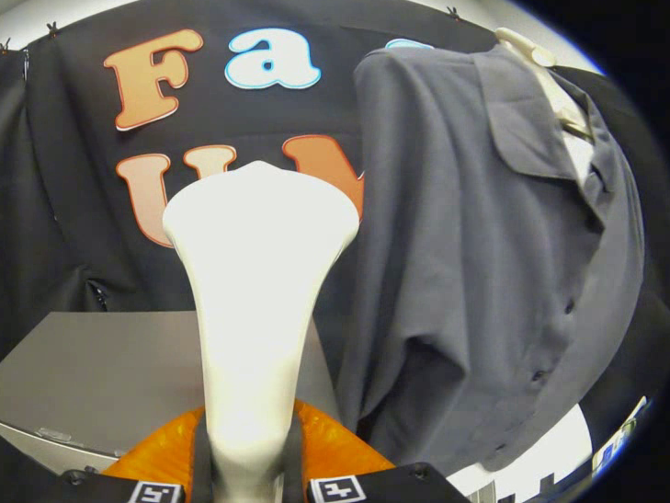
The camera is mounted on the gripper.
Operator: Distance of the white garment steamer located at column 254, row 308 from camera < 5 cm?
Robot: no
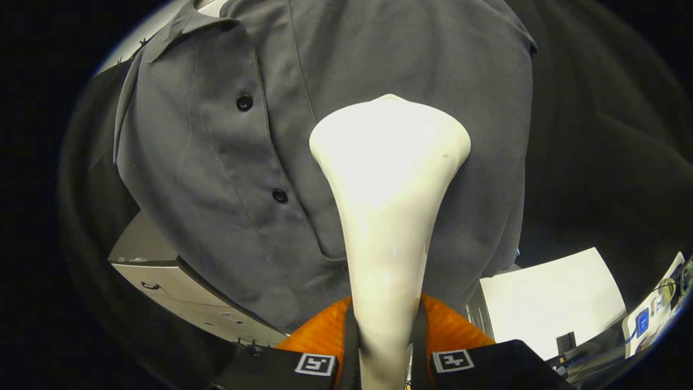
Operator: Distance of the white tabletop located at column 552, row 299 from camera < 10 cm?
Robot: no
